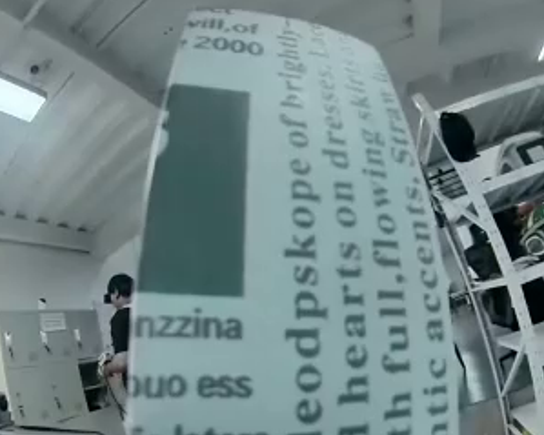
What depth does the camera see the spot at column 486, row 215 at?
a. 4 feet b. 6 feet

a

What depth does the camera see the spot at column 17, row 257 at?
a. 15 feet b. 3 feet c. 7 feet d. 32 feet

c

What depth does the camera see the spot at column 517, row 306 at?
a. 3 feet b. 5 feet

a

